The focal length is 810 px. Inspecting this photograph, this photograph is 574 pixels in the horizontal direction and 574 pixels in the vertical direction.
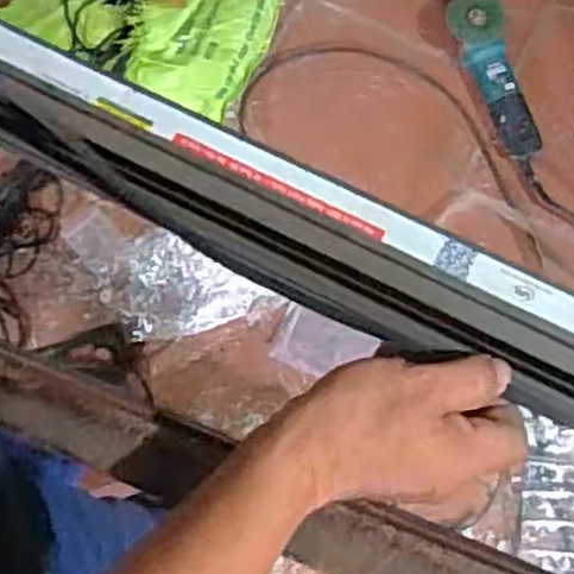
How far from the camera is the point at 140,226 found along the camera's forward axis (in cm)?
132.9

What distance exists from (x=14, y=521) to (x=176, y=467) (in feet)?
0.406

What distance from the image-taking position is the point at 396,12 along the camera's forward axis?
1.372 metres

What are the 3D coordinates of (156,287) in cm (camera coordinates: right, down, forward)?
(-20.0, -0.5, 132.3)

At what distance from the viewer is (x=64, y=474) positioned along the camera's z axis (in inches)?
21.45

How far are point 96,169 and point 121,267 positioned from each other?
874 millimetres

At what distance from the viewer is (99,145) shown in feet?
1.451

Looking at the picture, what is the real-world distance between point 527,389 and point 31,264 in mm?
1061

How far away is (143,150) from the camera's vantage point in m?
0.434

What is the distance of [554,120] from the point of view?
4.382 feet

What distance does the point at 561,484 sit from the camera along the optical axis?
3.968 feet

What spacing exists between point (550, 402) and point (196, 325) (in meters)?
0.928

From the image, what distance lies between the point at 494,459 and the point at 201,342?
0.943 meters

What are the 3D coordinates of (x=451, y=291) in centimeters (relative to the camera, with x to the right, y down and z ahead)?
(8.2, 0.2, 40.3)

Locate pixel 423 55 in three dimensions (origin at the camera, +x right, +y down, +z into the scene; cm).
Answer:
(23.3, -39.7, 134.0)

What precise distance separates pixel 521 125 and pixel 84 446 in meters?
1.007

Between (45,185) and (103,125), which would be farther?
(45,185)

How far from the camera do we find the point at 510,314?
15.67 inches

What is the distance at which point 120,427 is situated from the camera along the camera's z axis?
18.05 inches
